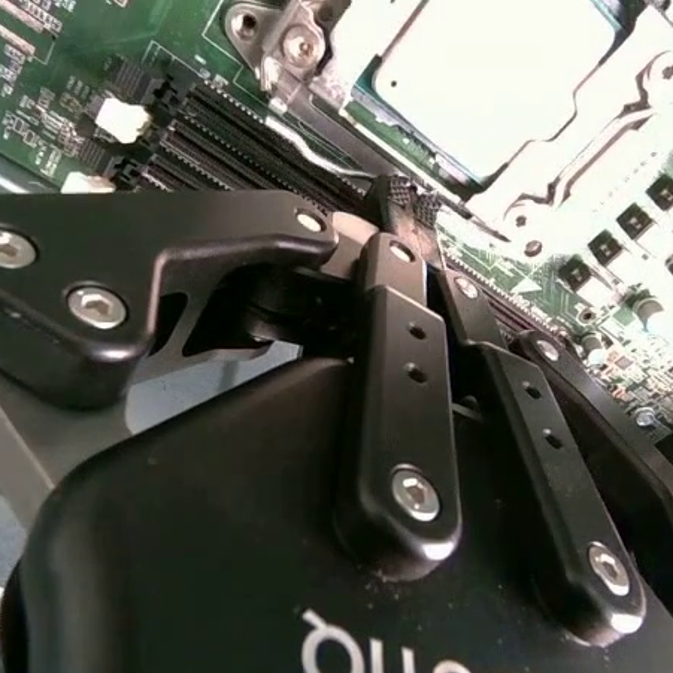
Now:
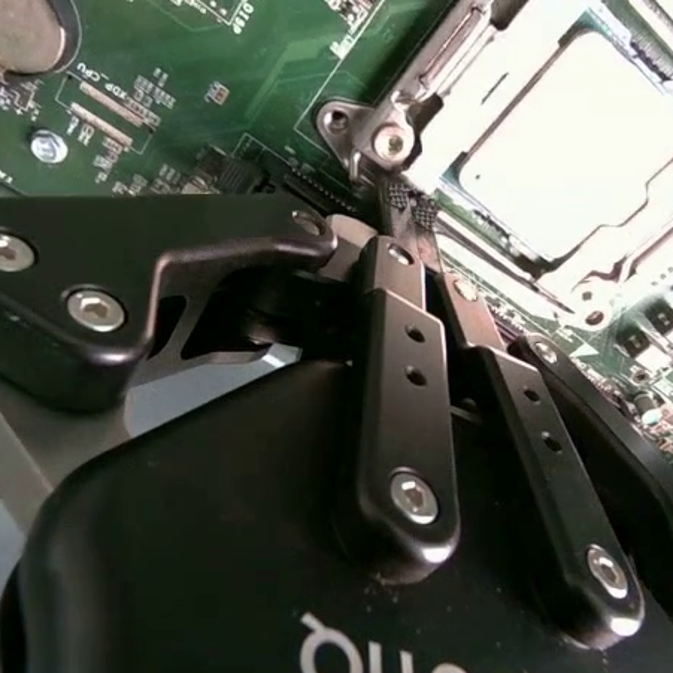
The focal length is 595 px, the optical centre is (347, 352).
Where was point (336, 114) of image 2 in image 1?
[246, 19]
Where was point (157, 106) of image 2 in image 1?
[57, 9]
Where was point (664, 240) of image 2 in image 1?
[598, 159]
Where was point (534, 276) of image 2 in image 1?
[464, 199]
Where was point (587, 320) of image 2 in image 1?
[525, 251]
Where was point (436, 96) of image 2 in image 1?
out of view
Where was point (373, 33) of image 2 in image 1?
out of view
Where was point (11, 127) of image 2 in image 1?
out of view
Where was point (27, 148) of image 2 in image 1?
out of view
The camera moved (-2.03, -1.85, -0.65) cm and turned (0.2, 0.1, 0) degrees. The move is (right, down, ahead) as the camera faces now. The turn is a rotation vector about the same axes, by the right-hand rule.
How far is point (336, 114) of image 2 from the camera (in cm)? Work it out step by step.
Same point in image 1: (246, 19)
Lens distortion: small
With the camera's turn undone = (246, 19) rotated by (-0.2, -0.1, 0) degrees = (245, 22)
Shift in y = 22 - 114 = -92 px
Pixels from centre = 22 - 352 = -330 px
Depth = (focal length * move down - pixels from centre * move ahead) / shift = (595 * (-1.85) - (-330) * (-0.65)) / (-92) = (-1100.75 - 214.5) / (-92) = -1315.25 / (-92) = 14.3 cm
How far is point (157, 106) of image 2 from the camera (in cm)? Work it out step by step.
Same point in image 1: (57, 9)
Lens distortion: too large to triangulate
Depth by eye ≈ 13.6 cm
